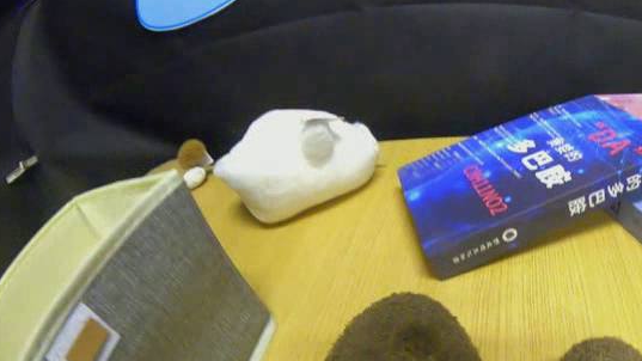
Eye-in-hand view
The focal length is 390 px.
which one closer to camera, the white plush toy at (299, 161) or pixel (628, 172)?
Pixel (628, 172) is closest.
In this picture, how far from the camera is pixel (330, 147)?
Pixel (330, 147) sits about 44.0 centimetres away.
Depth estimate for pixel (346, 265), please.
Around 38.0 centimetres.
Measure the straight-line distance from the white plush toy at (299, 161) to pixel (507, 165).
I'd say 22.0 centimetres.
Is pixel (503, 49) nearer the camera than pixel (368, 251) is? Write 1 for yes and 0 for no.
0
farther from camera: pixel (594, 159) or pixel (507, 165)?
pixel (507, 165)
